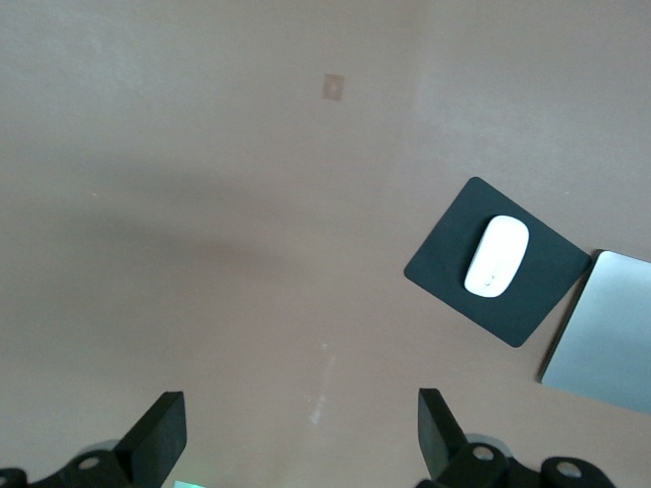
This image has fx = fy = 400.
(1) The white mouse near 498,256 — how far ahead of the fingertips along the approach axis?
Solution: Along the gripper's pointing direction, the white mouse near 498,256 lies ahead of the fingertips by 35.7 cm.
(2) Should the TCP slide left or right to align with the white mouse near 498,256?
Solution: The white mouse near 498,256 lies to the gripper's right.
